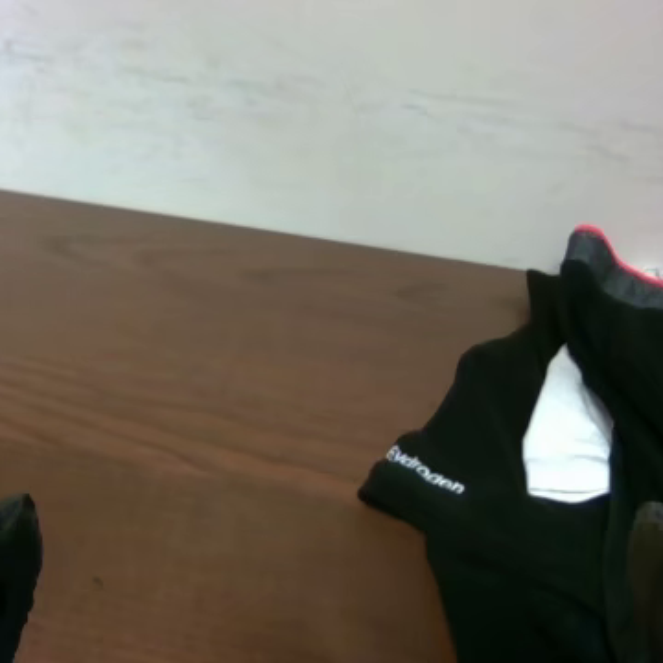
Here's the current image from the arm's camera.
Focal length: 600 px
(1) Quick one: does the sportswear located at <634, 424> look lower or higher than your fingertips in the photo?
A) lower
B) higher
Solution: B)
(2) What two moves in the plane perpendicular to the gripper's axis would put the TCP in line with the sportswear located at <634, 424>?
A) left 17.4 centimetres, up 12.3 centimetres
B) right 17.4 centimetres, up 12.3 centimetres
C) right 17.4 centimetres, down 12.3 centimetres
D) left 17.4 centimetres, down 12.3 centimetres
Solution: C)
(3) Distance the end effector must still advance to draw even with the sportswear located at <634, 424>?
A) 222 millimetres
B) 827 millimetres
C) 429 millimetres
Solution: A)
